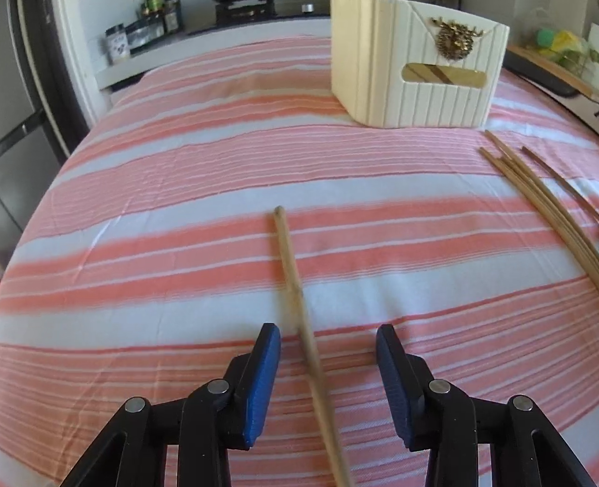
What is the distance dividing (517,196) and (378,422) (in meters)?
0.20

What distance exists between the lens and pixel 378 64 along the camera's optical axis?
0.20 metres

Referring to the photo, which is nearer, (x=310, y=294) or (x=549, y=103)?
(x=310, y=294)

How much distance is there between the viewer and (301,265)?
15.1 cm

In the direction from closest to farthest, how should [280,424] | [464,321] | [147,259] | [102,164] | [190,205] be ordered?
[280,424] < [464,321] < [147,259] < [190,205] < [102,164]

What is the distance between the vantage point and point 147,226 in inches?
7.13

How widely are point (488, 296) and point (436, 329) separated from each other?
3.9cm

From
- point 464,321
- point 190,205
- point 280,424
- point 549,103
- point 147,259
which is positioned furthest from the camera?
point 549,103

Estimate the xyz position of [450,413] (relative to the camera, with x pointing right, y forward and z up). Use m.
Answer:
(0.038, 0.057, -0.044)

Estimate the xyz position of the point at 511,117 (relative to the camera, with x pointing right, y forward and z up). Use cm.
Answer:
(27.1, 27.3, 17.2)

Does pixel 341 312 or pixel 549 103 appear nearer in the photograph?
pixel 341 312

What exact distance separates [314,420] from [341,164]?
17.0 cm

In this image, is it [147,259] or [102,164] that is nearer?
[147,259]

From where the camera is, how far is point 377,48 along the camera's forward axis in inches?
7.33

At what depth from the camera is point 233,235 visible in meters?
0.17

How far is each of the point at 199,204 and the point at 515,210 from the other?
0.23 m

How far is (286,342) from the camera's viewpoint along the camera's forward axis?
0.12m

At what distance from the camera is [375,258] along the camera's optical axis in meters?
0.15

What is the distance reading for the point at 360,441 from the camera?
0.09 m

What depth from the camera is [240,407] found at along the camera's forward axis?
0.07 m

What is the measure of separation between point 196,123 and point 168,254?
0.18 meters

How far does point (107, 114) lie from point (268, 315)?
1.572 ft

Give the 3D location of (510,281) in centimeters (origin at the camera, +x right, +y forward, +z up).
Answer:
(12.0, 13.1, -2.0)
